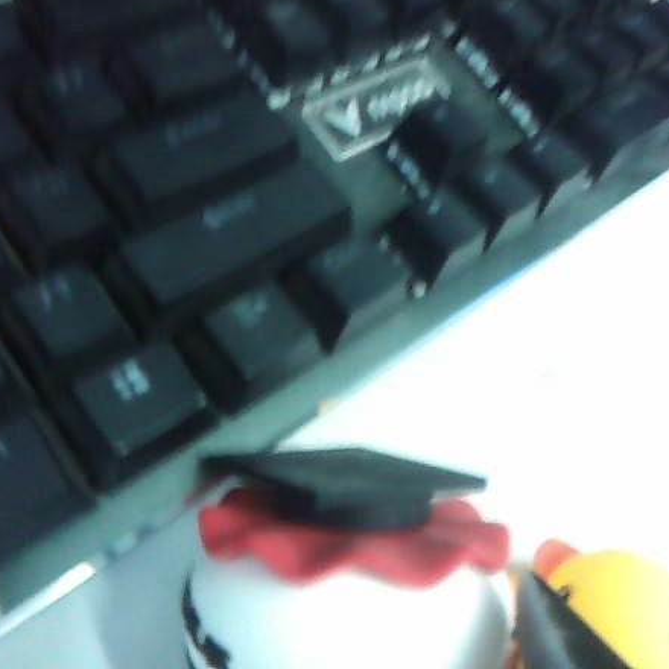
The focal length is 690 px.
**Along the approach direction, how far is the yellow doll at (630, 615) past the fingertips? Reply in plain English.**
Something like 0.4 inches.

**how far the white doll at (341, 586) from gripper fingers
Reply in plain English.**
0.5 inches away.

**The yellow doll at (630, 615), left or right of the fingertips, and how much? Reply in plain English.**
2.3 inches to the right, approximately.

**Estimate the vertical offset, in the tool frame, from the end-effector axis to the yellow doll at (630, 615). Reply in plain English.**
Go 0.7 inches down.

